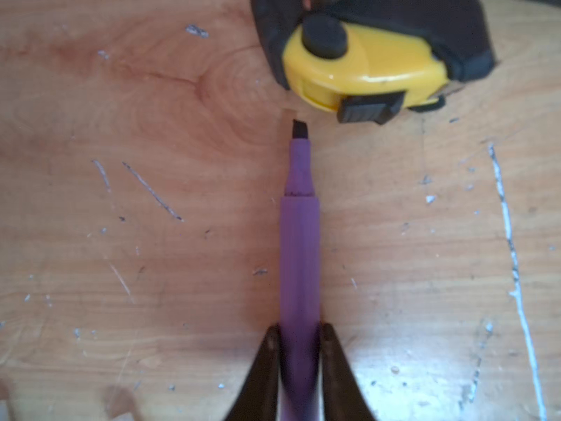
camera-to-tape measure at pixel [366, 69] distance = 6.3 centimeters
less depth (the surface at [362, 26] vs the surface at [412, 156]) = the surface at [362, 26]
closest between the purple pen at pixel [299, 247] and the surface at [345, 68] = the surface at [345, 68]
the surface at [129, 99] distance from viewpoint = 10.3 centimeters
